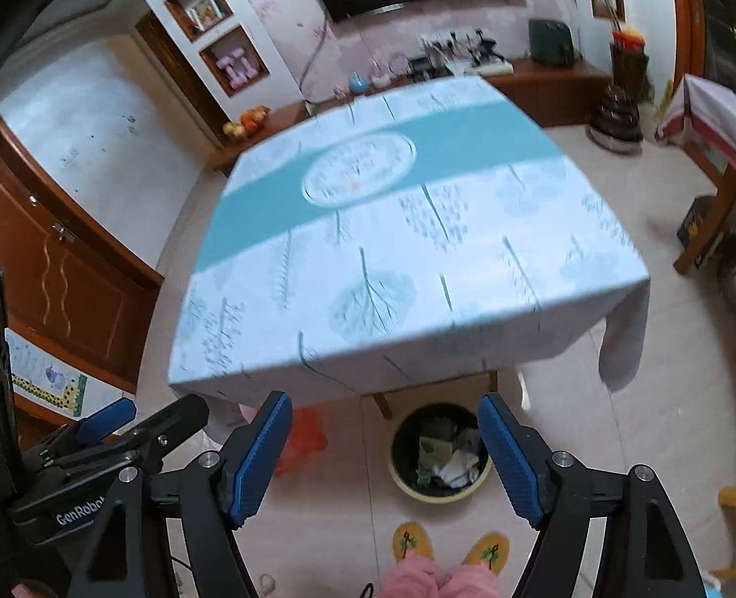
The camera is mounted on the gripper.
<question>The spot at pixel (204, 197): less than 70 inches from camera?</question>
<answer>nope</answer>
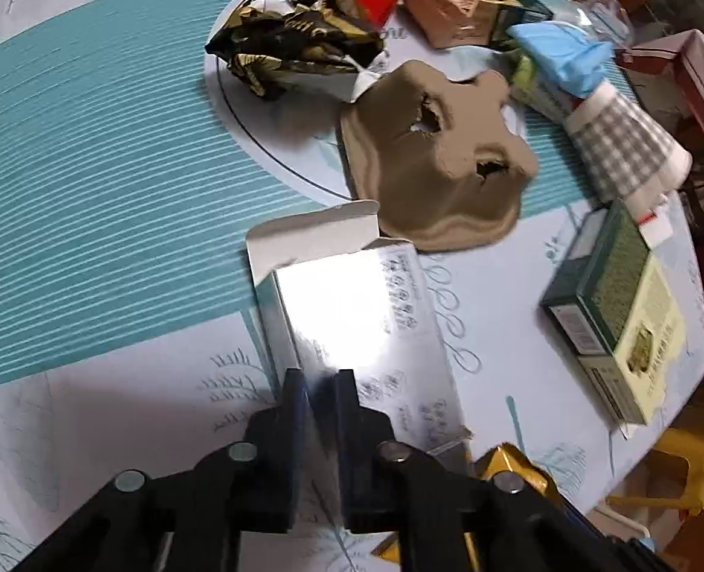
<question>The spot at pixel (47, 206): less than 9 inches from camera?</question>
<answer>yep</answer>
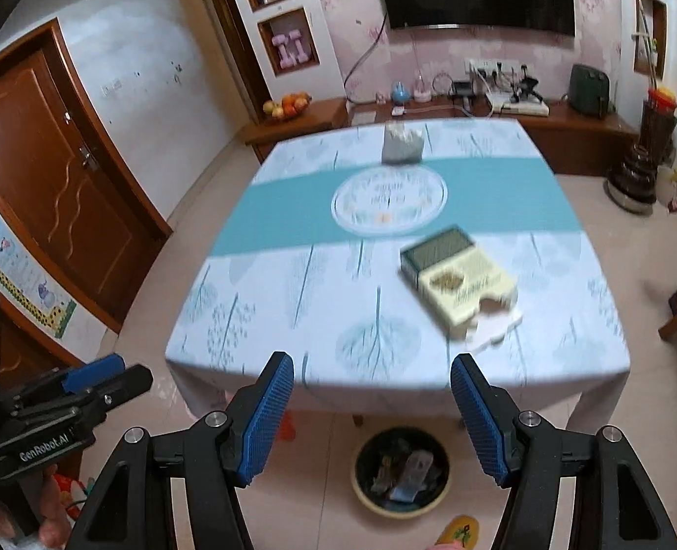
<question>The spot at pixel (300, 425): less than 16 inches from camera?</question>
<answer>nope</answer>
